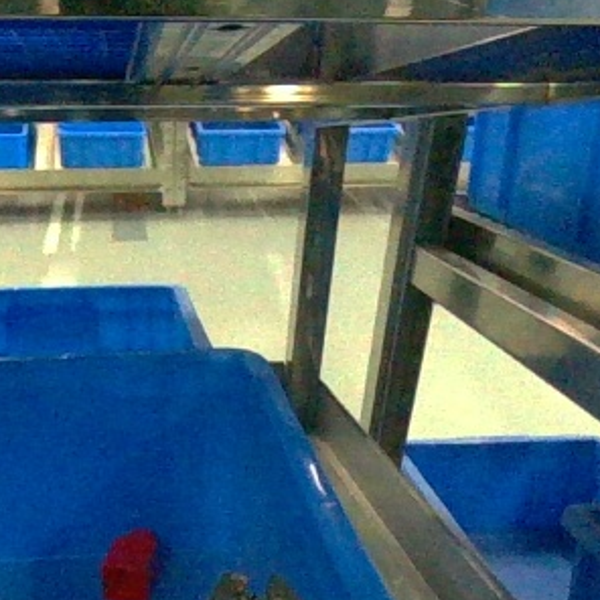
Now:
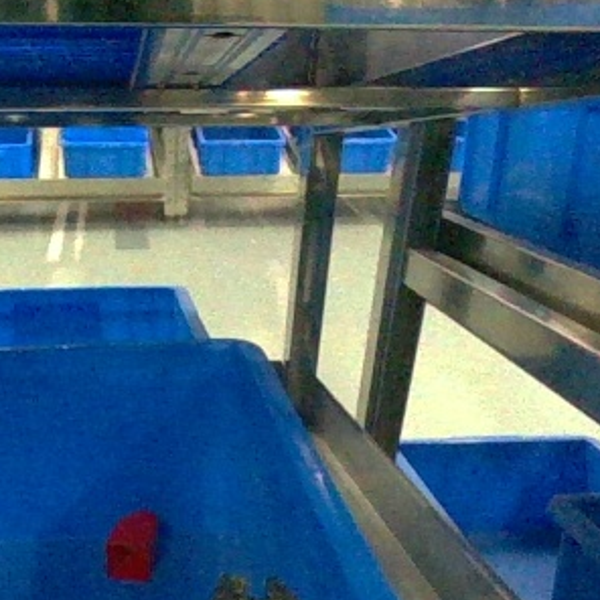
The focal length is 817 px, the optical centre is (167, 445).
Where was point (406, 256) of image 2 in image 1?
[414, 254]
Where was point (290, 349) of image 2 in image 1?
[293, 349]
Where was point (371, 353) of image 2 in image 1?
[377, 354]
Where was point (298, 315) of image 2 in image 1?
[301, 313]
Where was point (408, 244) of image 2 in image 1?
[416, 242]
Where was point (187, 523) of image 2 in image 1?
[187, 540]
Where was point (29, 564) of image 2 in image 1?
[21, 584]
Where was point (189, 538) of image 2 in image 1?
[190, 555]
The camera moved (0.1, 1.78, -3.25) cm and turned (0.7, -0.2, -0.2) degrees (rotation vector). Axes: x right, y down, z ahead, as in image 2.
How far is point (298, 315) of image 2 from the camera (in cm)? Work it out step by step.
Same point in image 1: (301, 313)
Lens distortion: small
Corrected for the turn = (301, 313) rotated by (-0.7, 0.2, 0.2) degrees = (304, 324)
Shift in y = 324 - 315 = 9 px, too small to triangulate
Depth by eye: about 102.6 cm
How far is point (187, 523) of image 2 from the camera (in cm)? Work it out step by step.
Same point in image 1: (187, 540)
Lens distortion: small
Corrected for the turn = (187, 540) rotated by (-0.7, 0.2, 0.2) degrees = (190, 550)
Shift in y = 550 - 523 = 27 px
Pixels from centre = 550 - 445 = 105 px
Depth = (focal length * move down - pixels from centre * move ahead) / shift = (817 * 1.78 - 105 * (-3.25)) / 27 = (1454.26 - (-341.25)) / 27 = 1795.51 / 27 = 66.5 cm
